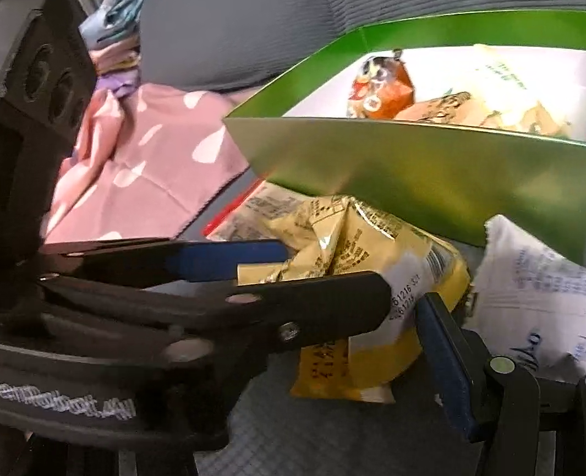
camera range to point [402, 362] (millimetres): 118
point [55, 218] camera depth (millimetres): 550
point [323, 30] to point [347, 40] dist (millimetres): 130
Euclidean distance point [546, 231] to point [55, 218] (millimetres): 722
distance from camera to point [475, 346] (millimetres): 81
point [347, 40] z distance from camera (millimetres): 318
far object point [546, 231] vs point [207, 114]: point [207, 114]
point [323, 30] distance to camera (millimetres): 417
